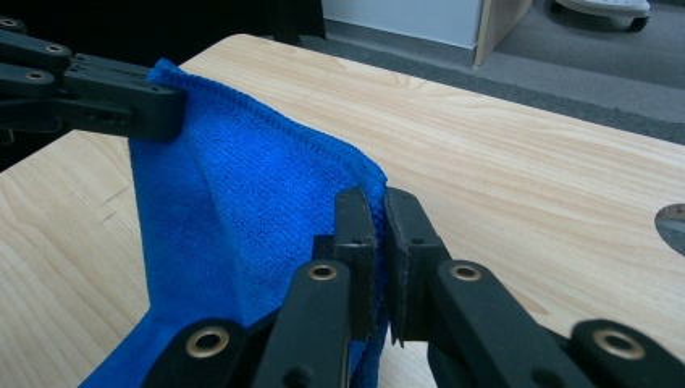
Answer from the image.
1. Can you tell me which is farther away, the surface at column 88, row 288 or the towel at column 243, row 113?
The surface at column 88, row 288
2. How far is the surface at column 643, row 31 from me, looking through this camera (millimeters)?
1379 millimeters
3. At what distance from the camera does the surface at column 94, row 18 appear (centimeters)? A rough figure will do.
97 centimeters
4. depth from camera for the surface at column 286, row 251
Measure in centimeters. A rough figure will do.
11 centimeters
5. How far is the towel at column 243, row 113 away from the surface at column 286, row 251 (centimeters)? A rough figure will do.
6 centimeters
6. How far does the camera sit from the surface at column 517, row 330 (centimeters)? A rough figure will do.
5 centimeters
